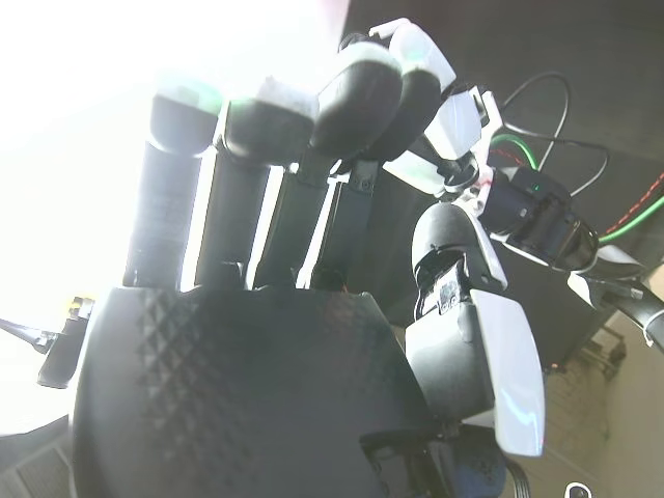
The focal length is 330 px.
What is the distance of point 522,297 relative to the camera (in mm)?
982

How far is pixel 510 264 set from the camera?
36.61 inches

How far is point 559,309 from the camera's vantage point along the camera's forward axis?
3.233 feet

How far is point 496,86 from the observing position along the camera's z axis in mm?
737

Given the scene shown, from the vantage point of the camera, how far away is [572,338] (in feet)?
3.407

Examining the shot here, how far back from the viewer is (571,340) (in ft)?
3.426

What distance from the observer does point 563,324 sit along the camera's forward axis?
1013mm
